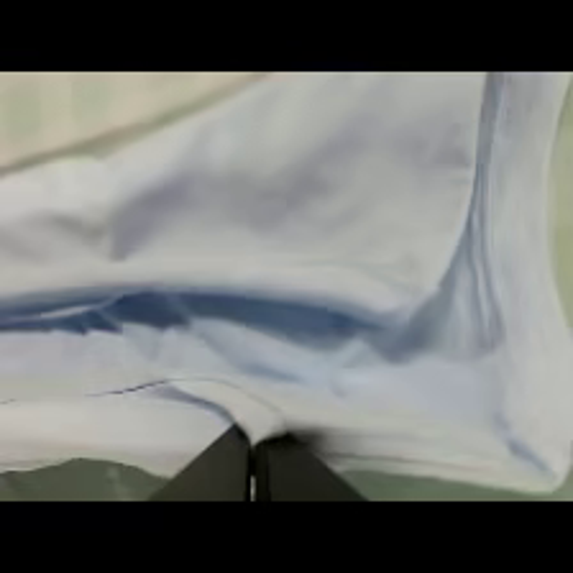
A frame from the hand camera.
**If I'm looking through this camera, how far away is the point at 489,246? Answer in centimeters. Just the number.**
29.6

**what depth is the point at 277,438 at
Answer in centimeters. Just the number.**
17.3

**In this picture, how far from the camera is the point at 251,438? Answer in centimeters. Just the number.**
17.3

